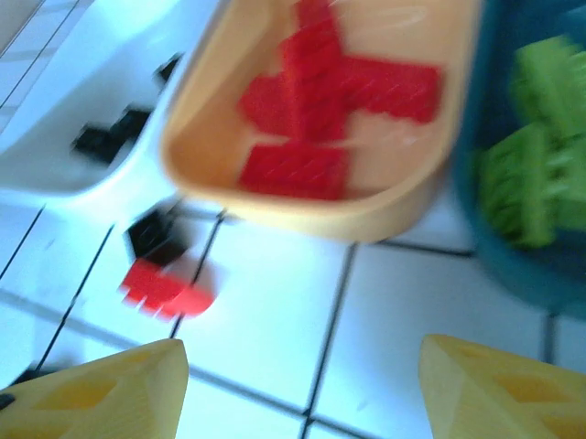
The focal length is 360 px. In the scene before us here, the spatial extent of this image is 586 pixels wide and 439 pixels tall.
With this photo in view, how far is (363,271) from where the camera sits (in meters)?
0.21

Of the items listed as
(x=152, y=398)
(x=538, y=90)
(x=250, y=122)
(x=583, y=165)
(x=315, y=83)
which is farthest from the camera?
(x=250, y=122)

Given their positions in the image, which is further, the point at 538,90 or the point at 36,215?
the point at 36,215

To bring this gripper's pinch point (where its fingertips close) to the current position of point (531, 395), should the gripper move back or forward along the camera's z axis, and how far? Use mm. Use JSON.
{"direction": "back", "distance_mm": 25}

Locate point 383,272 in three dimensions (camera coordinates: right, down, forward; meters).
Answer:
(0.051, 0.027, 0.202)

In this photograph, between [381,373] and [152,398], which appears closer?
[152,398]

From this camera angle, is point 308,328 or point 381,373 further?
point 308,328

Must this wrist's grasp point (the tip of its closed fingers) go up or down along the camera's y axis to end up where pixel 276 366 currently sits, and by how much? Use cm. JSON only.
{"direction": "down", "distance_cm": 4.4}

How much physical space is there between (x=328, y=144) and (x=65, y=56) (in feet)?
0.87

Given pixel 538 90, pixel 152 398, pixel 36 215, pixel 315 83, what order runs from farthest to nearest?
pixel 36 215
pixel 315 83
pixel 538 90
pixel 152 398

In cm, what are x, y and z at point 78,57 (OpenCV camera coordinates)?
(-20.1, -15.6, 33.5)

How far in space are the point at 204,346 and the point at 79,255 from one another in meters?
0.15

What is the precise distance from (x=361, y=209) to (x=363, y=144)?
0.10 meters

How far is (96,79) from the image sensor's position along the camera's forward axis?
1.158 ft

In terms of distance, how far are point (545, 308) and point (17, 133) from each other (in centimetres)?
38.4

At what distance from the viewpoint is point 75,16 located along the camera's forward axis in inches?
20.15

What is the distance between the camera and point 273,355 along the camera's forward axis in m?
0.20

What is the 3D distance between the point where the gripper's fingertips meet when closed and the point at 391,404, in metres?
0.10

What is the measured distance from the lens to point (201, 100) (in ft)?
0.77

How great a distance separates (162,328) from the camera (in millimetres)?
235

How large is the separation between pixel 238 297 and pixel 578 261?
7.11 inches

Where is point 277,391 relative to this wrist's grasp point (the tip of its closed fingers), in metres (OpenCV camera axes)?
(-0.010, 0.056, 0.100)

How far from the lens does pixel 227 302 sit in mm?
227

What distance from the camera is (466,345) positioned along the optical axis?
0.267ft

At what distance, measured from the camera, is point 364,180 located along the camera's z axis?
227 millimetres

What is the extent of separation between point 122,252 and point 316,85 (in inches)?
7.45

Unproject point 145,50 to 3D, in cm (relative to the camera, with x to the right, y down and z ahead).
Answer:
(-15.8, -18.5, 38.4)
